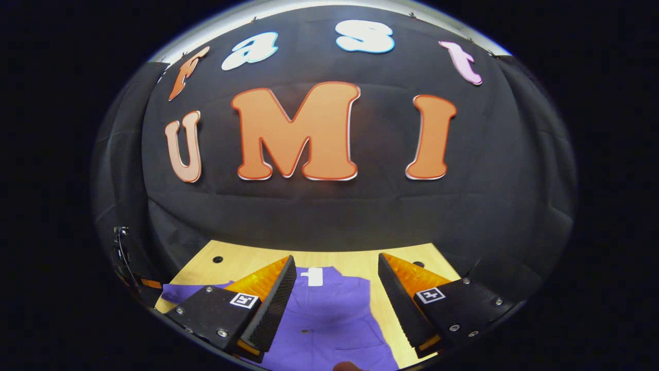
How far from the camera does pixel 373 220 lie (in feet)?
1.759

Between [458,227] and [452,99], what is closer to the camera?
[452,99]

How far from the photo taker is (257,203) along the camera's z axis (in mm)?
504

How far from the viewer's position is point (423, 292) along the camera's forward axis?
67mm

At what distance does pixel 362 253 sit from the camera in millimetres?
626

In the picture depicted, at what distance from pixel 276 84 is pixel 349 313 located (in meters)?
0.711

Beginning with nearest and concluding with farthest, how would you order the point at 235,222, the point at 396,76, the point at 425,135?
the point at 396,76 < the point at 425,135 < the point at 235,222

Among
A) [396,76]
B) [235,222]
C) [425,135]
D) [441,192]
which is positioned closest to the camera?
[396,76]

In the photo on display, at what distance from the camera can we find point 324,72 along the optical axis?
31.5cm

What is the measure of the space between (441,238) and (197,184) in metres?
1.048

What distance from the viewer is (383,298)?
0.385 meters

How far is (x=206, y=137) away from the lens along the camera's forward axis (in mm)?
387

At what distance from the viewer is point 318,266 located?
0.556 m

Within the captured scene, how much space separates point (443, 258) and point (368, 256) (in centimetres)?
33.3

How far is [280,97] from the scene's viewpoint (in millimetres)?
342

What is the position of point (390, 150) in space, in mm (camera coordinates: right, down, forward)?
(162, -123, 414)

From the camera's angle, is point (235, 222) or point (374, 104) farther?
point (235, 222)

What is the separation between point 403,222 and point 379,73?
0.545 metres

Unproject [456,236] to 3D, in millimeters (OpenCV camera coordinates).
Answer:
(597, 245, 584)

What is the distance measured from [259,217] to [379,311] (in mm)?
519

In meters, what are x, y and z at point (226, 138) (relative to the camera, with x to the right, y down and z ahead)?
(-0.305, -0.173, 0.392)

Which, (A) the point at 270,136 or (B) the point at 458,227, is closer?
(A) the point at 270,136

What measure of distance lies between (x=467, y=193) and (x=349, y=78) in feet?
1.984
